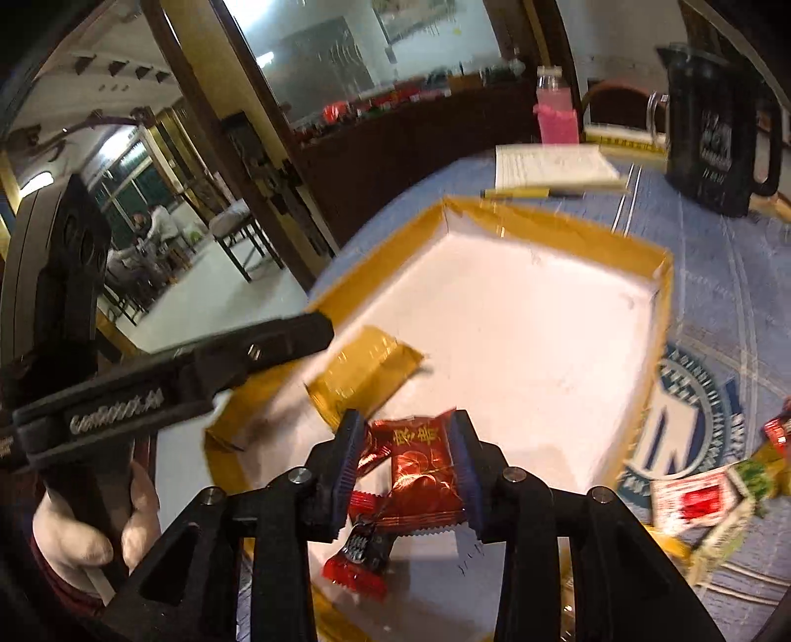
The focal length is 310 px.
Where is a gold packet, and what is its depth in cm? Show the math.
Location: (366, 373)
Opposite edges: (322, 417), (397, 341)
Apparent span = sqrt((397 - 322)^2 + (417 - 341)^2) = 107 px
True span ≈ 7.0 cm
Depth = focal length * true span / apparent span = 310 * 7.0 / 107 = 20.3 cm
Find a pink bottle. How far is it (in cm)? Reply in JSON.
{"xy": [556, 114], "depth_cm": 38.6}
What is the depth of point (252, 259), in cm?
241.0
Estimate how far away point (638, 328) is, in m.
0.172
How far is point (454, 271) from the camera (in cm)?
26.9
